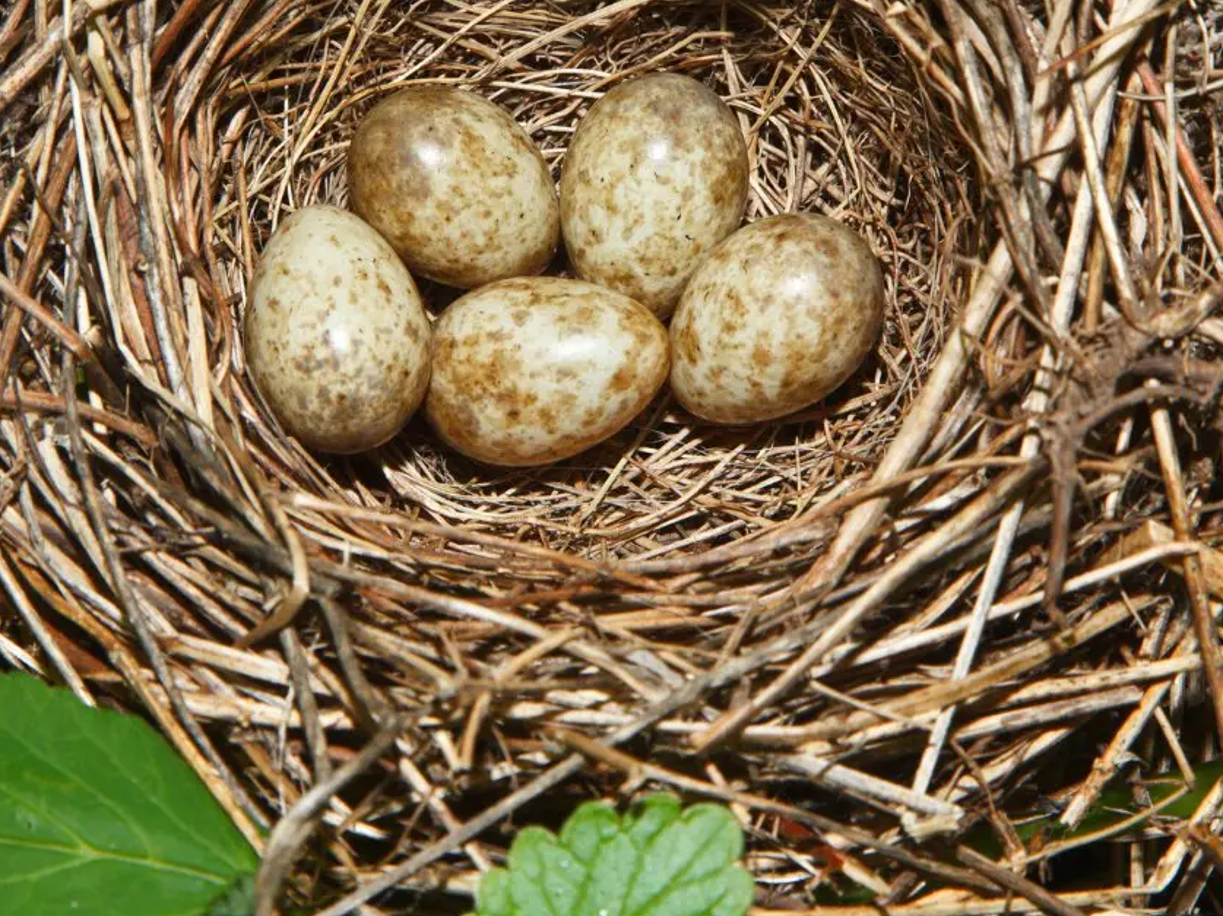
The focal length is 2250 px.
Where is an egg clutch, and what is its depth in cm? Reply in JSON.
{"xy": [534, 319], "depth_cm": 19.4}
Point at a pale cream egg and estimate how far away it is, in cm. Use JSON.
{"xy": [650, 187], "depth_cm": 19.8}
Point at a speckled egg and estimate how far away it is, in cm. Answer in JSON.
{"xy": [336, 332], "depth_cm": 18.7}
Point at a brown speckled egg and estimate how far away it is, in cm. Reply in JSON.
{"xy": [541, 368], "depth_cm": 19.2}
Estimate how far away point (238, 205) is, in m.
0.196
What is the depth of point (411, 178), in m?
0.196
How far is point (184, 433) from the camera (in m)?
0.173
